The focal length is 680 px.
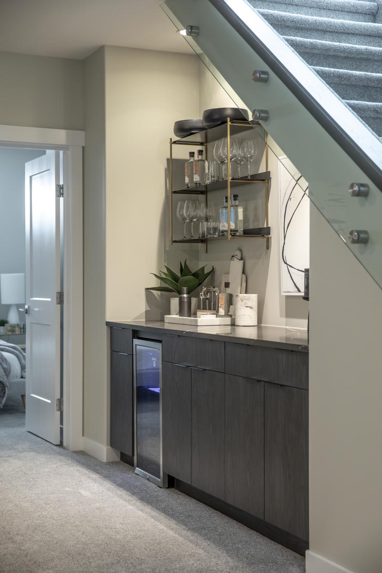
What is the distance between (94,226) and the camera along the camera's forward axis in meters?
4.73

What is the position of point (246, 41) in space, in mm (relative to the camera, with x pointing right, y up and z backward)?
(187, 825, -2283)

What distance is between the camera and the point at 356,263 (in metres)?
2.49

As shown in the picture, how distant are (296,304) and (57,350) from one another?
1969 mm

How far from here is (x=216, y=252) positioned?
4.66 m

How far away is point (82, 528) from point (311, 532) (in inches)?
46.3

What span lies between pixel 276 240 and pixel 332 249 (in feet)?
4.43

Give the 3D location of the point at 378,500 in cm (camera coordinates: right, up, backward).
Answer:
(66, -76, -240)

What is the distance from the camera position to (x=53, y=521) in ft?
11.2

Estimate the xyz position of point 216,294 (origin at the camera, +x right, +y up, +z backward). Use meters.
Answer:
(0.17, -0.05, -4.40)

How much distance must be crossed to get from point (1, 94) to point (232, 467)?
9.84 feet

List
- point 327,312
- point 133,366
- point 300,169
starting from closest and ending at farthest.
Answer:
point 300,169
point 327,312
point 133,366

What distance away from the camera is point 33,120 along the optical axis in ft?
15.6

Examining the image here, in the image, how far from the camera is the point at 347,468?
8.36ft

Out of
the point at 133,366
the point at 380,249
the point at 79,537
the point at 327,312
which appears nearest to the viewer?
the point at 380,249

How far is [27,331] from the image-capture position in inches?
215

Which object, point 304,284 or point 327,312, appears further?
point 304,284

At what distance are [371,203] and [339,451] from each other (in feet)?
4.30

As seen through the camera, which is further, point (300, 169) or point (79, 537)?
point (79, 537)

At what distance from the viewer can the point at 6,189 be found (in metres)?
8.23

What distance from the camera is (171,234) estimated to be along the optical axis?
4.58 metres

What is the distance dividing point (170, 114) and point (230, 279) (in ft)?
4.24

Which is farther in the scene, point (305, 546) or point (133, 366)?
point (133, 366)
